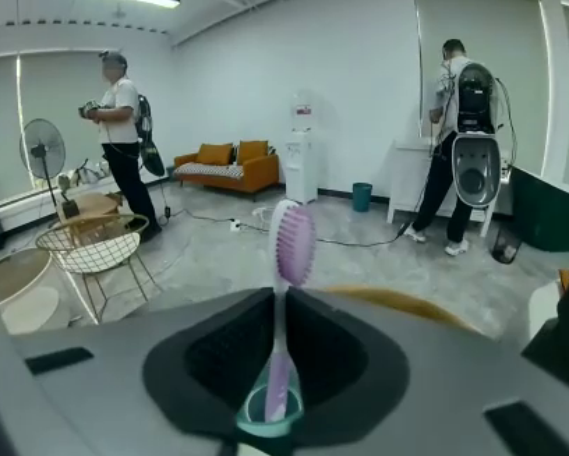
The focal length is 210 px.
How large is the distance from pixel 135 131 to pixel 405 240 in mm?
2450

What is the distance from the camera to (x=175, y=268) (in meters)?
1.514

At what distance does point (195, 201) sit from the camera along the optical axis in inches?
105.80

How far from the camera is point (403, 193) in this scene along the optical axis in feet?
5.788

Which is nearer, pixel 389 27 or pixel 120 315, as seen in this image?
pixel 120 315

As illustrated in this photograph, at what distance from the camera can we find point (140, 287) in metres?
0.943

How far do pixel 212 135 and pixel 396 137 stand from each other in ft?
9.016

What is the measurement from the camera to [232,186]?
259.8 cm

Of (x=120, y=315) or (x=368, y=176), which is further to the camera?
(x=368, y=176)

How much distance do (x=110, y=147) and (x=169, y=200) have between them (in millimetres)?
1471

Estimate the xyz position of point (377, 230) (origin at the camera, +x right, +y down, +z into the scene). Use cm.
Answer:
(84.1, 4.3, 184.8)

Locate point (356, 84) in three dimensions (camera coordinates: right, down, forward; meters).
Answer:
(0.798, -1.526, 1.877)

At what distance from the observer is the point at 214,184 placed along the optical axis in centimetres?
278.9

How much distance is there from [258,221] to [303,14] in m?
2.492

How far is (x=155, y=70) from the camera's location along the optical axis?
2.676 meters

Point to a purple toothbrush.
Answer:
(286, 250)

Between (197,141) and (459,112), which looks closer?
(459,112)

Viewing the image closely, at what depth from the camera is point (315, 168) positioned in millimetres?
2417
